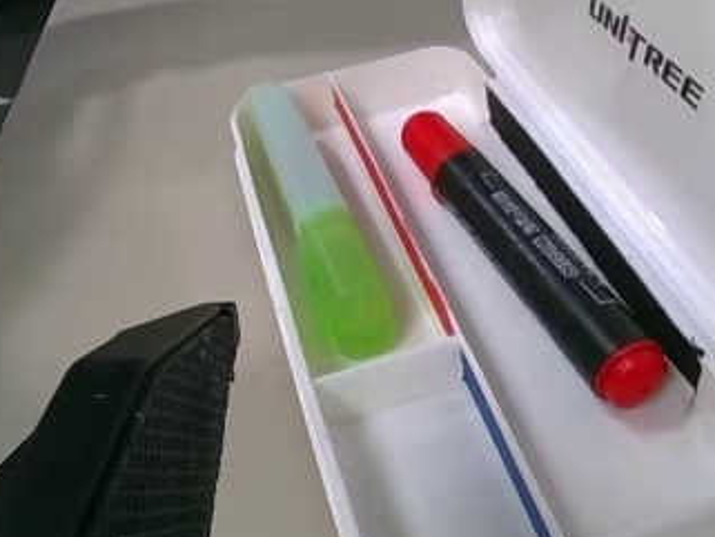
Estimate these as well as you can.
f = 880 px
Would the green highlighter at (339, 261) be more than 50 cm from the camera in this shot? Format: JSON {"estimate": false}
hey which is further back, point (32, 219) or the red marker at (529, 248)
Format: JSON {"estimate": "point (32, 219)"}
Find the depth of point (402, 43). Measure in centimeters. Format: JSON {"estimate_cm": 34.5}
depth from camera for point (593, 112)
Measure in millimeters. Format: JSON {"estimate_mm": 235}
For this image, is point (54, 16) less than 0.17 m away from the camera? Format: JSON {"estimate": false}
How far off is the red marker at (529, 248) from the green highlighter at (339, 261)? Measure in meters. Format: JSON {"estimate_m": 0.048}
